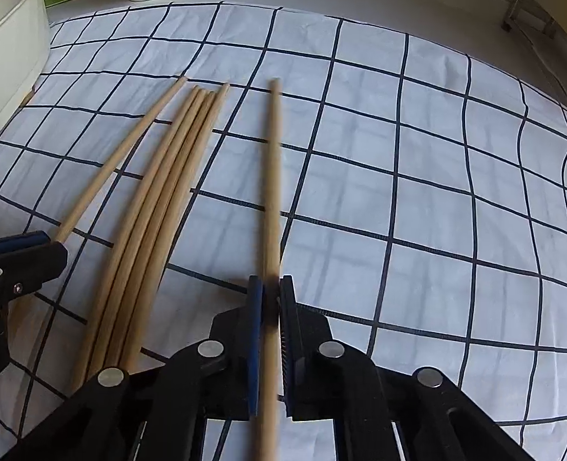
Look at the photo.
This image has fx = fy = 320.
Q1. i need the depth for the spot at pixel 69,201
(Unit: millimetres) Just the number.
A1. 141

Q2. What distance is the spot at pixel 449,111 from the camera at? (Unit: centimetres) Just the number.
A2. 18

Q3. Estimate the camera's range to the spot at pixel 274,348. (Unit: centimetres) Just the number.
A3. 12

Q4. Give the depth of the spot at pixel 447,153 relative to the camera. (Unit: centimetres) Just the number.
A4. 16

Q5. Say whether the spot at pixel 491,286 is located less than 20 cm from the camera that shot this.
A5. Yes.

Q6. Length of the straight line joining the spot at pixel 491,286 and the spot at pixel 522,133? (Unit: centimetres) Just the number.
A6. 12

